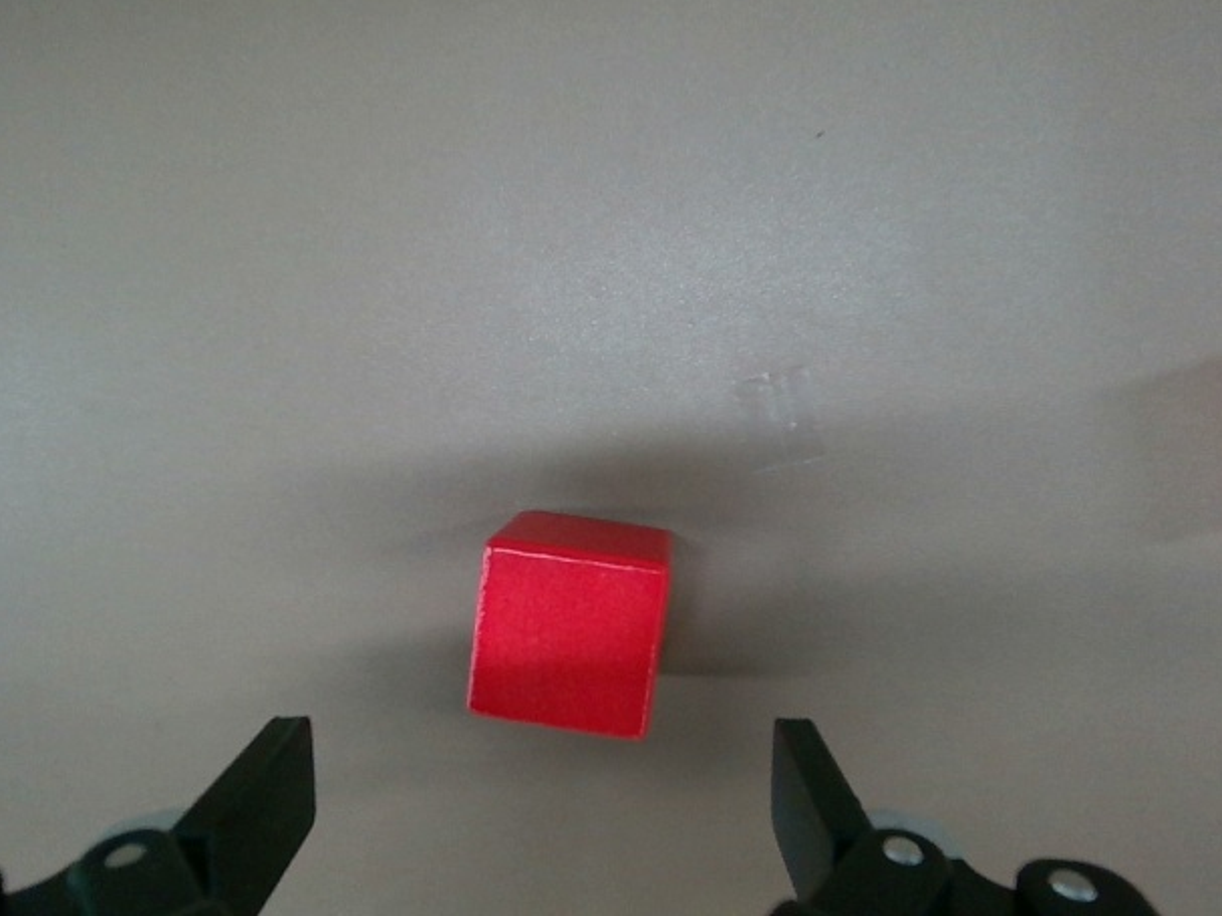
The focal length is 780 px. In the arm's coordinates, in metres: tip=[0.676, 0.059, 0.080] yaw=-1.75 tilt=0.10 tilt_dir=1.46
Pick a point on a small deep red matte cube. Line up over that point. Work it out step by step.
Small deep red matte cube: at (572, 602)
Where the gripper would land: (571, 661)
Gap right in the image ~ 0.001 m
Gap up in the image ~ 0.015 m
Image right, in the arm's axes = (cos(yaw), sin(yaw)) = (cos(-1.75), sin(-1.75)) = (-0.178, -0.984)
Image up, in the arm's axes = (-sin(yaw), cos(yaw)) = (0.984, -0.178)
Move = gap right * image right + gap up * image up = 0.001 * (-0.178, -0.984) + 0.015 * (0.984, -0.178) = (0.015, -0.004) m
Target = tip + move = (0.676, 0.059) + (0.015, -0.004) = (0.691, 0.055) m
Distance to move = sqrt(0.015**2 + (-0.004)**2) = 0.016 m
Lined up already (within 0.02 m)? 0.016 < 0.02, so yes
